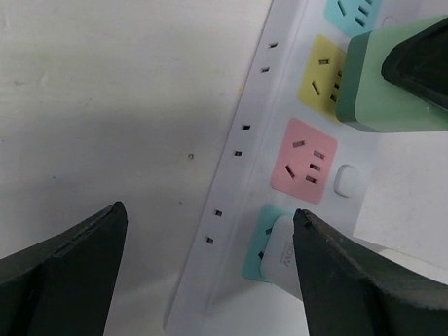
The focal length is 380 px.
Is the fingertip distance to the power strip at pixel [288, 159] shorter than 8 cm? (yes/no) yes
